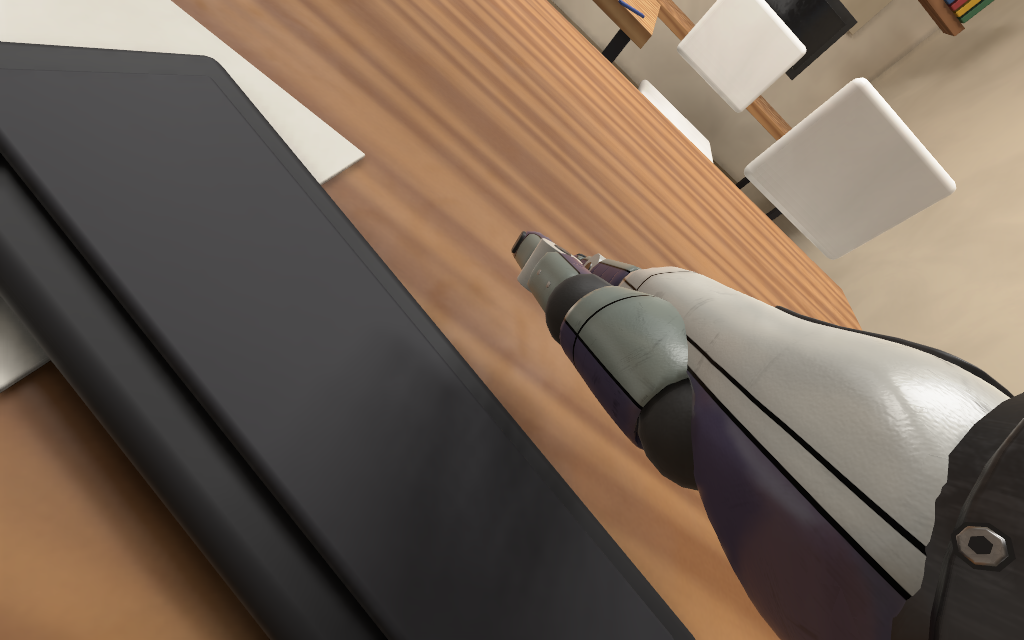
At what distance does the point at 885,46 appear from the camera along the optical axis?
10.494ft

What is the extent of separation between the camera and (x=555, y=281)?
125 millimetres

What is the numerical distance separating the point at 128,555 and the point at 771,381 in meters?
0.170

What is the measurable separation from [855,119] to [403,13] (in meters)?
1.311

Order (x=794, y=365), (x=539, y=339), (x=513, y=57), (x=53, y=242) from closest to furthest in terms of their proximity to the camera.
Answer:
(x=794, y=365) → (x=53, y=242) → (x=539, y=339) → (x=513, y=57)

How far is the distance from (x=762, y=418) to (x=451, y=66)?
0.443m

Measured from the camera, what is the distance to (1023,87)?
2178mm

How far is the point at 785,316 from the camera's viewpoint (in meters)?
0.080

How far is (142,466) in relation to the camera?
122mm

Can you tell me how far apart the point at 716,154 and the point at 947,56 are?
5.021ft

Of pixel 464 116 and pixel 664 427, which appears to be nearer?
pixel 664 427

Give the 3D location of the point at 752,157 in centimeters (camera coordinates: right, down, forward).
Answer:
(221.7, -149.8, 391.4)

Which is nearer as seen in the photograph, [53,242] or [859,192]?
[53,242]

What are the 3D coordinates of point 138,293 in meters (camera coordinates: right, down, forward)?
(-0.116, -0.008, 0.132)

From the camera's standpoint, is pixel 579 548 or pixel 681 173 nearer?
pixel 579 548

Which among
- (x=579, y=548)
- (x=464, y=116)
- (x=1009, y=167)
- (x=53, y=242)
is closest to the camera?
(x=53, y=242)

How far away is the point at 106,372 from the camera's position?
124mm

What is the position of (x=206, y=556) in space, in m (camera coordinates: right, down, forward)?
(-0.088, 0.068, 0.122)

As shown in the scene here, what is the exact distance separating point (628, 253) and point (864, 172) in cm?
127.3

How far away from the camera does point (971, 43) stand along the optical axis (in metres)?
2.689

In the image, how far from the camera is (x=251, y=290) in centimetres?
15.3

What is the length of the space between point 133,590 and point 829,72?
466.9 centimetres

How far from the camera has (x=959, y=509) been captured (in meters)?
0.042
